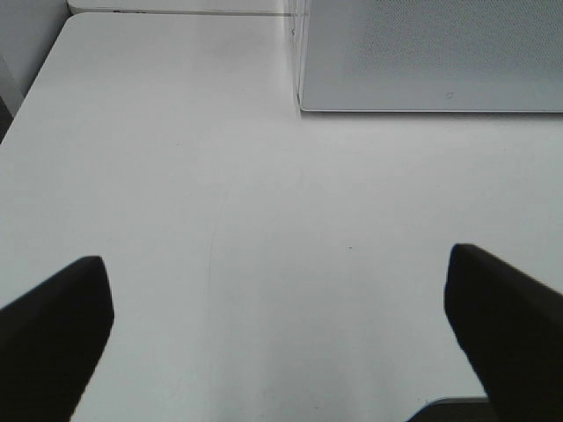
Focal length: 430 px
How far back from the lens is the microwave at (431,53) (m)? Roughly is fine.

I'd estimate 0.47 m.

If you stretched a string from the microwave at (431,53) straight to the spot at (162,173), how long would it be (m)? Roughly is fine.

Around 0.32 m, point to point.

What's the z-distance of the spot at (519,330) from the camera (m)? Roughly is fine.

It's about 0.09 m away.

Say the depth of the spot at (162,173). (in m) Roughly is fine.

Maybe 0.47 m.

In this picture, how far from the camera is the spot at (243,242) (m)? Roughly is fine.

Close to 0.42 m.

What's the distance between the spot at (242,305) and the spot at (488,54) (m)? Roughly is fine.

roughly 0.37 m

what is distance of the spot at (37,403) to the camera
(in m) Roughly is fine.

I'd estimate 0.09 m.

